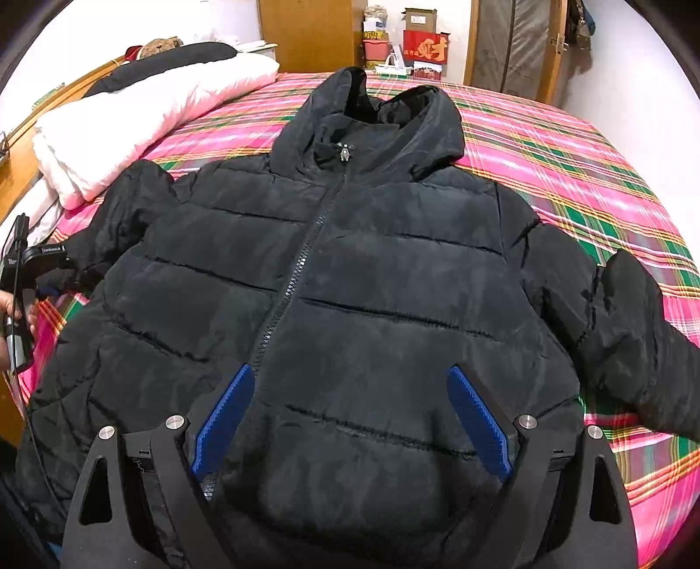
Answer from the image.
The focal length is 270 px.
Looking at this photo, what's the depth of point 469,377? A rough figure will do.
10 cm.
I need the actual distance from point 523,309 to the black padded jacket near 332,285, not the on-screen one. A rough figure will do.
15 cm.
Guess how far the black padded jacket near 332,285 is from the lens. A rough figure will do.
20 cm.
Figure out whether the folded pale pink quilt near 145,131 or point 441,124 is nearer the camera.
Point 441,124.
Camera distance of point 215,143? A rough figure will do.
45 cm.
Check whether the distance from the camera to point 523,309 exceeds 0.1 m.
Yes.
